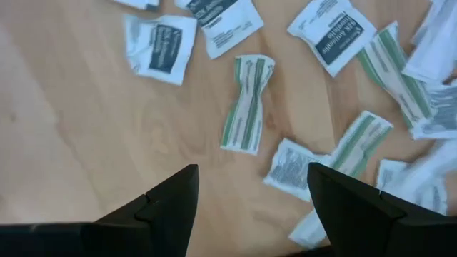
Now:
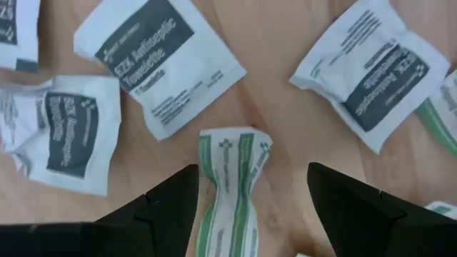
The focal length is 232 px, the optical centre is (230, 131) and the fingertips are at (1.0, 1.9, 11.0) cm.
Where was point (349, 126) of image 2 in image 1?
[319, 60]
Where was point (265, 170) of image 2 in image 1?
[269, 84]
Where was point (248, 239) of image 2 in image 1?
[255, 127]
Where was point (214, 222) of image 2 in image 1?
[237, 112]
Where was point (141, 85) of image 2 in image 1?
[208, 24]
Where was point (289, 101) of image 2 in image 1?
[286, 42]
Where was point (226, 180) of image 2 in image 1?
[247, 86]
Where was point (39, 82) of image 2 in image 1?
[154, 18]
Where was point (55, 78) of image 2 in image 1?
[163, 16]
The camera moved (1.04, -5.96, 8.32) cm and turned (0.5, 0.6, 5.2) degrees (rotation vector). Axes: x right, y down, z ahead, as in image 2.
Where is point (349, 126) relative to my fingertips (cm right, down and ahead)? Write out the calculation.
In image 1: (319, 60)
Lens distortion: small
With the camera's turn undone = (319, 60) rotated by (-0.5, -0.6, -5.2) degrees = (309, 55)
Disparity in y = 55 − 126 = -71 px
Pixels from centre = 55 − 131 = -76 px
Depth = (focal length × move down − pixels from centre × move ahead) / disparity = (232 × (-5.96) − (-76) × 8.32) / (-71) = (-1382.72 − (-632.32)) / (-71) = -750.4 / (-71) = 10.6 cm
Right of the camera = (x − centre x) × depth / focal length = (349 − 230) × 10.6 / 232 = 5.4 cm
Down from the camera = (y − centre y) × depth / focal length = (126 − 131) × 10.6 / 232 = -0.2 cm
From the fingertips = (right, down, depth) − fingertips = (5.4, -0.2, 10.6) − (1.0, 1.9, 11.0) = (4.4, -2.1, -0.4) cm
Between the fingers? no
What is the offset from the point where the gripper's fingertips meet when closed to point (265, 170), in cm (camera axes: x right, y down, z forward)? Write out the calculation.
In image 1: (269, 84)
Lens distortion: small
With the camera's turn undone = (269, 84) rotated by (-0.5, -0.6, -5.2) degrees = (262, 83)
Disparity in y = 83 − 170 = -87 px
Pixels from centre = 83 − 131 = -48 px
Depth = (focal length × move down − pixels from centre × move ahead) / disparity = (232 × (-5.96) − (-48) × 8.32) / (-87) = (-1382.72 − (-399.36)) / (-87) = -983.36 / (-87) = 11.3 cm
Right of the camera = (x − centre x) × depth / focal length = (265 − 230) × 11.3 / 232 = 1.7 cm
Down from the camera = (y − centre y) × depth / focal length = (170 − 131) × 11.3 / 232 = 1.9 cm
From the fingertips = (right, down, depth) − fingertips = (1.7, 1.9, 11.3) − (1.0, 1.9, 11.0) = (0.7, 0.0, 0.3) cm
Between the fingers? yes
